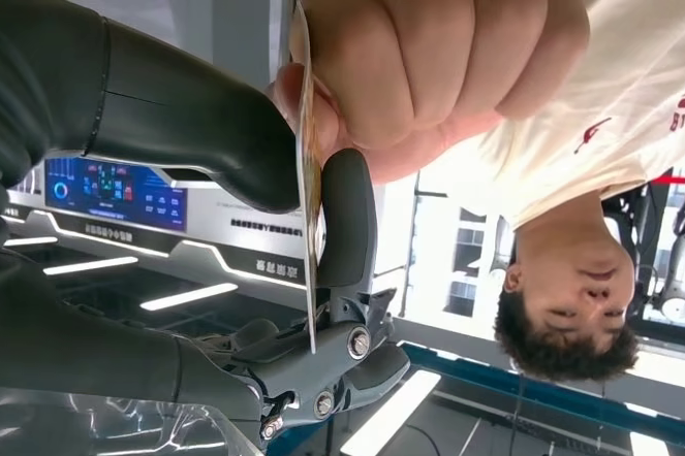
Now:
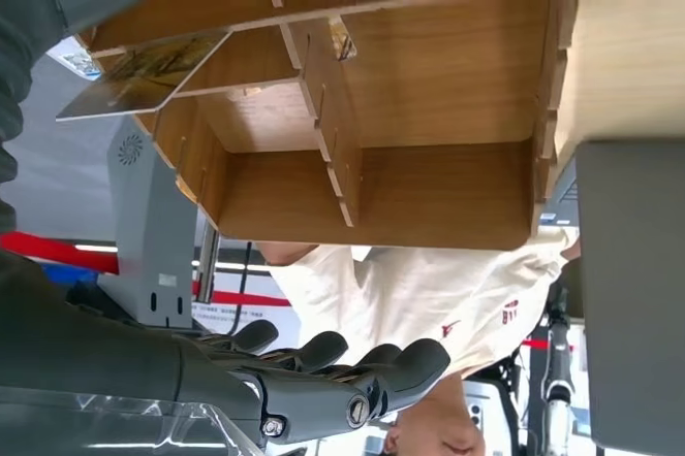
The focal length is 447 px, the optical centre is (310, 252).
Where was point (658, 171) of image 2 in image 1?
out of view
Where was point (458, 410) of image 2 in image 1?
[596, 228]
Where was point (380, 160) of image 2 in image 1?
out of view
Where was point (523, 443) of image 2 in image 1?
[640, 279]
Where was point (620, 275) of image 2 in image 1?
out of view
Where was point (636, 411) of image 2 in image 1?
out of view
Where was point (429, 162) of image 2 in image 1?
out of view
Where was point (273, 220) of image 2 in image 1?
out of view
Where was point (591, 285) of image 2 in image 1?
out of view
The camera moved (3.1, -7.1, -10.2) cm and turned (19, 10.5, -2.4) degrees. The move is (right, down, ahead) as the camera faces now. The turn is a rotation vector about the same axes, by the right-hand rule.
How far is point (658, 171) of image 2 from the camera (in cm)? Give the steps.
Same point in image 1: out of view, so can't triangulate
Depth by eye ~ 36.3 cm
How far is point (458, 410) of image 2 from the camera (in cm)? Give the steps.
Same point in image 1: (596, 228)
Lens distortion: small
With the camera's turn undone = (596, 228) rotated by (-19, -10.5, 2.4) degrees = (498, 385)
Disparity in x = 498 - 458 = 40 px
Pixels from centre = 498 - 310 = 188 px
Depth = (focal length * move right - pixels from centre * move ahead) / disparity = (447 * 3.1 - 188 * (-10.2)) / 40 = (1385.7 - (-1917.6)) / 40 = 3303.3 / 40 = 82.6 cm
